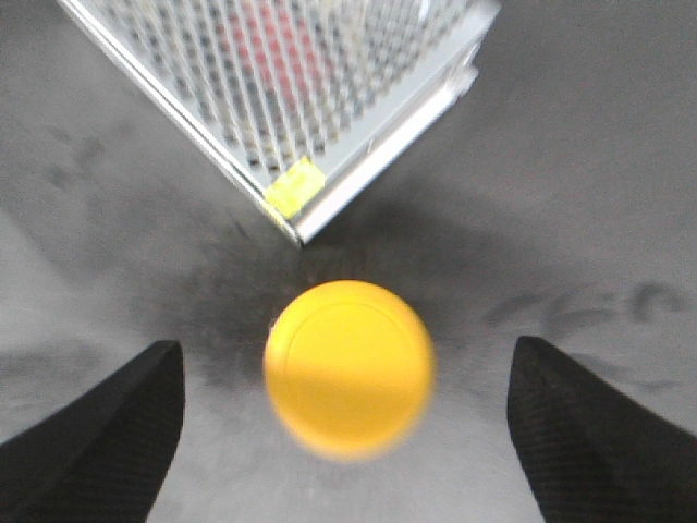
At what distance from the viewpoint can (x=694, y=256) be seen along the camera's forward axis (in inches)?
8.39

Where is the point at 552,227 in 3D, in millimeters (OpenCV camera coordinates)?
(80, -7, 212)

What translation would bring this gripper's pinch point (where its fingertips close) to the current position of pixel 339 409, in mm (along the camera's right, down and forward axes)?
(-2, 7, 2)

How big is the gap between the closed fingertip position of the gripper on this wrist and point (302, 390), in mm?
11

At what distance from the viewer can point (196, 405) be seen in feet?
0.635

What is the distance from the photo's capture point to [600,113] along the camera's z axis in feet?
0.722

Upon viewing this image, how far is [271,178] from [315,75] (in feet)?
0.120

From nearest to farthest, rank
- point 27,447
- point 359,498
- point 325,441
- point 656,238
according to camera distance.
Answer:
point 27,447 → point 325,441 → point 359,498 → point 656,238

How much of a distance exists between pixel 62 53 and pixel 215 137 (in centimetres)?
8.9

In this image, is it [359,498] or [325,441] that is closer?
[325,441]

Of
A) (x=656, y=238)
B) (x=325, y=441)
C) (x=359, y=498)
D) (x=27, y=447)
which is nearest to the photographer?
(x=27, y=447)

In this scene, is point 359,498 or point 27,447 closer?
point 27,447

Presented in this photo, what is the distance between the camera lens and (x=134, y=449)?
96 mm

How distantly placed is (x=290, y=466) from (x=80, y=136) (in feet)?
0.477

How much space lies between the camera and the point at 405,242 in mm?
207

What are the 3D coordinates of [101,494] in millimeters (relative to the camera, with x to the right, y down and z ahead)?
(-38, 39, 84)

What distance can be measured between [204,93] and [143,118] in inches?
1.94

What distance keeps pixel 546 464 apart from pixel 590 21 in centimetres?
19.2

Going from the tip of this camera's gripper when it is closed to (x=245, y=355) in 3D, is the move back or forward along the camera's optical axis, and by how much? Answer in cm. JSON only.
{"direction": "forward", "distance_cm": 7.7}

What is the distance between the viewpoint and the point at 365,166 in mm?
199

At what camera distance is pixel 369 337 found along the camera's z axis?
0.409 feet

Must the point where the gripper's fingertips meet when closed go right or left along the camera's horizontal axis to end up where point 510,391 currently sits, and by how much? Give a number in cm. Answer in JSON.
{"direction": "right", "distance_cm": 3.7}

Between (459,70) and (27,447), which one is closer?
(27,447)

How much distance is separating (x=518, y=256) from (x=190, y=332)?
12.7 cm

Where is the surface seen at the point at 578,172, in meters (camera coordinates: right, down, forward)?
(0.092, -0.028, 0.216)

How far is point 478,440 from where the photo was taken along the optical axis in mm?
198

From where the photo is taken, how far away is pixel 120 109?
0.681ft
